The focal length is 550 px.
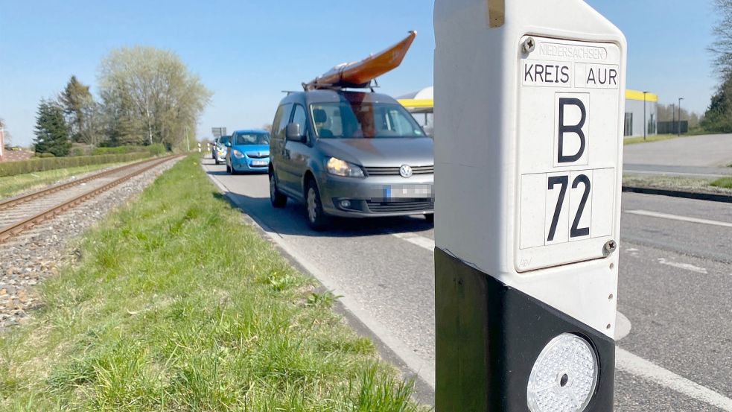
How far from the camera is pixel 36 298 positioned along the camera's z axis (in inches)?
203

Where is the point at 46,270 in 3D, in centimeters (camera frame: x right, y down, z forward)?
(-372, 75, 643)

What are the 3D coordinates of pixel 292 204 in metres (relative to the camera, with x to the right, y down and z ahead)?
(-1.46, -0.03, 10.93)

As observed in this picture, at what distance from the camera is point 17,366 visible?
299 cm

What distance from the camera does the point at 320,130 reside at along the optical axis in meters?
7.96

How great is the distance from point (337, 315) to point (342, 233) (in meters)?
3.92

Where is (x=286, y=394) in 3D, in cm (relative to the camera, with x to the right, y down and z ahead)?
(-34, 80, 236)

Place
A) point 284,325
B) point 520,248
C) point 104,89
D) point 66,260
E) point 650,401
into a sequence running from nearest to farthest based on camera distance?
point 520,248, point 650,401, point 284,325, point 66,260, point 104,89

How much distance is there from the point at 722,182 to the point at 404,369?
434 inches

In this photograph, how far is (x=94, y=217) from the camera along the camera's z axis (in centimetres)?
1091

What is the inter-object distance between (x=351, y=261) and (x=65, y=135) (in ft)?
199

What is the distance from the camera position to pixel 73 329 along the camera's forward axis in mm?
3559

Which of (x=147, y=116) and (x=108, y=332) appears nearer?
(x=108, y=332)

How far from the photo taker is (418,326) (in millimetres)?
3717

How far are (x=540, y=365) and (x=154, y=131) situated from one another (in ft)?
263

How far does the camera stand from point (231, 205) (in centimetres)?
1051

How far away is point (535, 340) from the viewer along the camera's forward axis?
3.90 ft

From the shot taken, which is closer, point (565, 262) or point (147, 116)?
point (565, 262)

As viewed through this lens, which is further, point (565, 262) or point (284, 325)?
point (284, 325)

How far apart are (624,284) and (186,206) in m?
7.34

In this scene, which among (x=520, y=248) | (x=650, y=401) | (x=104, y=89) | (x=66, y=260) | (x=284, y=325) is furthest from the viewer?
(x=104, y=89)

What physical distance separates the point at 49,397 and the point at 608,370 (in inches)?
95.0

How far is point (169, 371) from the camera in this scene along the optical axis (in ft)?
8.66
